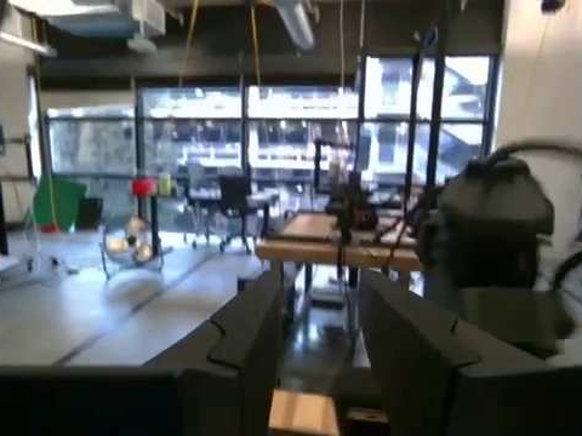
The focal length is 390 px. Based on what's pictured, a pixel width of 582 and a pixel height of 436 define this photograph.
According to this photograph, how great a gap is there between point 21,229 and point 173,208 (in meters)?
1.966

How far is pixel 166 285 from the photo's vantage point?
11.609 ft

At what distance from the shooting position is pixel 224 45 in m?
4.338

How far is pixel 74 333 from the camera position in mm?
2597

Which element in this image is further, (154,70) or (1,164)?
(154,70)

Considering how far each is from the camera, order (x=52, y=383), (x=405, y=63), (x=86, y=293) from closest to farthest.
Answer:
(x=52, y=383) → (x=86, y=293) → (x=405, y=63)

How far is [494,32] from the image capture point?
3.812 m

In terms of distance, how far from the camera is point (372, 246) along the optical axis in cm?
168.6

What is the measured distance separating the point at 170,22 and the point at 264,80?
4.232 feet

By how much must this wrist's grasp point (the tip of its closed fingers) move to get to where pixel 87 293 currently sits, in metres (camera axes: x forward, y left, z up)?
(3.175, 1.731, -0.623)

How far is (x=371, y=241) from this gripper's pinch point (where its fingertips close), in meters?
1.695

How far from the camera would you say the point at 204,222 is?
172.57 inches

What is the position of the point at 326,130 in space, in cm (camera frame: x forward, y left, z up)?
(423.2, -38.2, 94.2)

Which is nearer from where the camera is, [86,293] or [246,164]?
[86,293]

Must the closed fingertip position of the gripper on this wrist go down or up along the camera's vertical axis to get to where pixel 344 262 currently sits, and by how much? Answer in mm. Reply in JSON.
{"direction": "down", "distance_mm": 163}

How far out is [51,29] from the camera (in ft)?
14.990

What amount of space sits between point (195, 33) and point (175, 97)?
0.742m

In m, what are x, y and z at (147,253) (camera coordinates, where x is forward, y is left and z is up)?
(3.886, 1.431, -0.357)

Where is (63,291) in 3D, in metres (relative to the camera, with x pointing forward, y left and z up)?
(3.340, 1.965, -0.634)

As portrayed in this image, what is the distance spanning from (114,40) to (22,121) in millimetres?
1409

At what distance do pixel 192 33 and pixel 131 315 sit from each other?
3.170m

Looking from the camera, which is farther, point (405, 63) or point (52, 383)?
point (405, 63)

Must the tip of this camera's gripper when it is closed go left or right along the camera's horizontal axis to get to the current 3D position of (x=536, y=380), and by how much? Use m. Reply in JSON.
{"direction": "right", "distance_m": 0.018}

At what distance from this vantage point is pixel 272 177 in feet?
14.366

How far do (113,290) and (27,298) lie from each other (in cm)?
66.3

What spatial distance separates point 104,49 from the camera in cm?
453.5

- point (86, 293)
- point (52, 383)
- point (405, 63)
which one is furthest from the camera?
point (405, 63)
